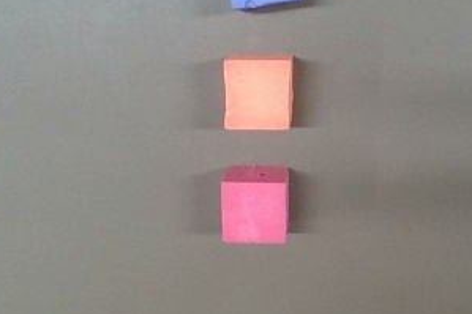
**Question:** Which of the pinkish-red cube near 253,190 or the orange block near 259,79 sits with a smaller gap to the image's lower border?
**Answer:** the pinkish-red cube

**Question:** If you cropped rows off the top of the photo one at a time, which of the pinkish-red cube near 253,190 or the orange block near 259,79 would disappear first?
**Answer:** the orange block

